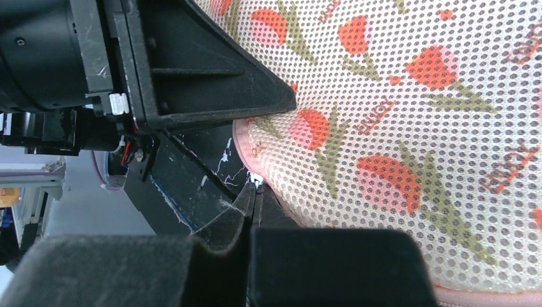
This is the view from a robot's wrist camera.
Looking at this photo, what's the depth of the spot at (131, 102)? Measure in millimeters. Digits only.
120
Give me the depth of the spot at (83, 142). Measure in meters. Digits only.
0.381
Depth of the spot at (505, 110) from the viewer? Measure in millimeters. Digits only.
100
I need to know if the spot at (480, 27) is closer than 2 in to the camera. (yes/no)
No
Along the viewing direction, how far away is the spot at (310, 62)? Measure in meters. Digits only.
0.145
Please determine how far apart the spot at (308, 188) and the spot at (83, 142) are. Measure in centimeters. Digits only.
38.2
